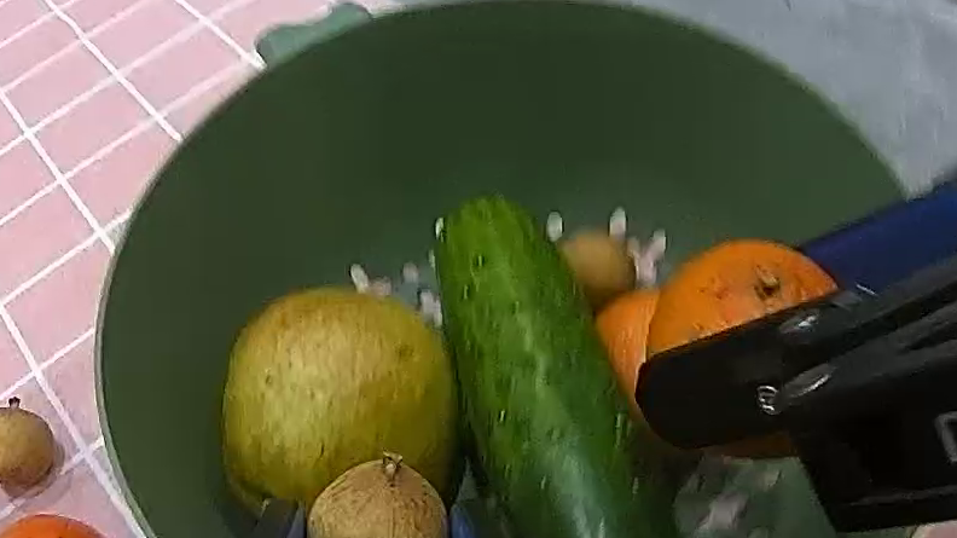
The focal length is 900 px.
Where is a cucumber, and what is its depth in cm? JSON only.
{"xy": [547, 416], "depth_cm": 19.3}
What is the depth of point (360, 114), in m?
0.260
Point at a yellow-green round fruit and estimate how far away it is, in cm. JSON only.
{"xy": [338, 377], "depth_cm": 20.6}
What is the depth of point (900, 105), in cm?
85.0
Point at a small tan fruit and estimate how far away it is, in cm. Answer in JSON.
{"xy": [17, 449], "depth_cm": 25.6}
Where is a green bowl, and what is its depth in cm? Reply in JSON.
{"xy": [580, 110], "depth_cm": 26.5}
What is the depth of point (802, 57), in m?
0.903
